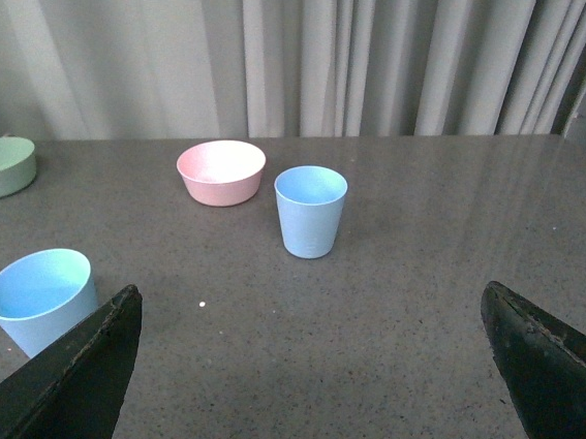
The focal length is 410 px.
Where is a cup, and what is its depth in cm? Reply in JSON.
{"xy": [311, 192], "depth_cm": 47.3}
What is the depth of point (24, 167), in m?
0.59
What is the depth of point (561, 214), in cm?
52.7
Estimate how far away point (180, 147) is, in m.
0.70
